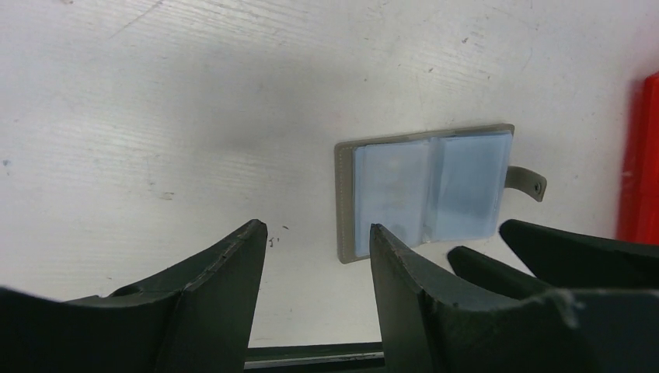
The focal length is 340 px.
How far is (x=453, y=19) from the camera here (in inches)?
9.46

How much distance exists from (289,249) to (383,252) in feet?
0.567

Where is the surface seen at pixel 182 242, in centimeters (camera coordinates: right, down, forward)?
(-10.5, 3.8, 24.3)

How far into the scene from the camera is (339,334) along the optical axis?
327mm

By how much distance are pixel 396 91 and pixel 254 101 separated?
4.09 inches

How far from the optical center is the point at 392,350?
95 mm

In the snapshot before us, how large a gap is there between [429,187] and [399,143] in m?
0.048

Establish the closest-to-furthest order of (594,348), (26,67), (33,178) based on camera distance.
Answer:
(594,348) → (26,67) → (33,178)

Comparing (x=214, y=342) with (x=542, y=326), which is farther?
(x=214, y=342)

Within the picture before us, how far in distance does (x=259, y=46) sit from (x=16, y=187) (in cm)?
16.9

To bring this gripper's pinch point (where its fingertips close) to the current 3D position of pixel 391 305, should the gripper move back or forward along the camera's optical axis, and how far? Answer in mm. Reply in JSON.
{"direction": "back", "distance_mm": 53}

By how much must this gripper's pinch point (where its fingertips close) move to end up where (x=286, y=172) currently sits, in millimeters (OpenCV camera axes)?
(-25, -30, 98)

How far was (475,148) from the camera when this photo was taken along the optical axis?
0.276 meters

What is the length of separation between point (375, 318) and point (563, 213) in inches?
9.05

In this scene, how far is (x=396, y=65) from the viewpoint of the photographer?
241 millimetres

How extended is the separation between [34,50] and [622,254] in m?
0.329

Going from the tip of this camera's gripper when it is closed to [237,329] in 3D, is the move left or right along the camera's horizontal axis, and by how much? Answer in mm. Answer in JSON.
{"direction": "left", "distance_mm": 24}

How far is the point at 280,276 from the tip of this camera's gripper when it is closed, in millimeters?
145

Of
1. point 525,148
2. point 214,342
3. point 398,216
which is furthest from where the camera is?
point 525,148

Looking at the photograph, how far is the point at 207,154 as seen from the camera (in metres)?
0.225

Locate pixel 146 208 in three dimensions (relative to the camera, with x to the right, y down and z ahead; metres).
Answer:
(-0.123, 0.012, 0.226)

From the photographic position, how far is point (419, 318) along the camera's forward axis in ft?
0.221

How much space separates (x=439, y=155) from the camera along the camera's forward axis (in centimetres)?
26.8

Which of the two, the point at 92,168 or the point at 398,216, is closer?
the point at 92,168

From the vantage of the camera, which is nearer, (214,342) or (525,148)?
(214,342)

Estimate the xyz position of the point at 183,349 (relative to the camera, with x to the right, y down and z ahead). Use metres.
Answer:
(-0.029, 0.032, 0.068)

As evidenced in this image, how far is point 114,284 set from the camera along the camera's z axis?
24.0 cm
